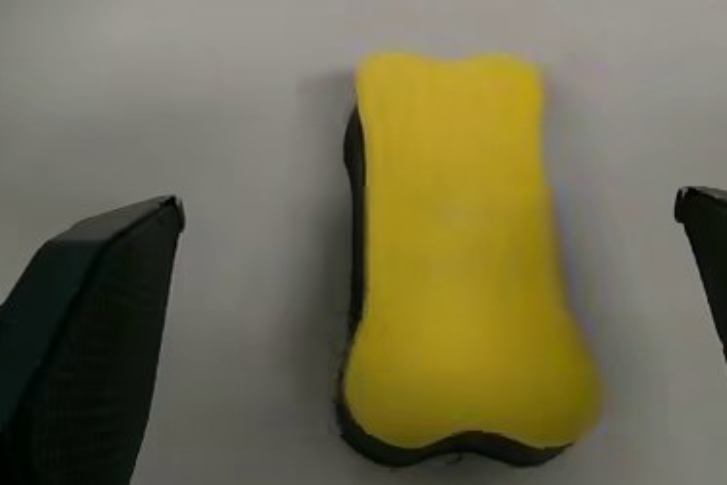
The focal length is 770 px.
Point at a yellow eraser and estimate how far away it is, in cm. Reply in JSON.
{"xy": [466, 251], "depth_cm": 12.6}
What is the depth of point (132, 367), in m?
0.083
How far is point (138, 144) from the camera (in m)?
0.154
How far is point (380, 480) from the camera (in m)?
0.128
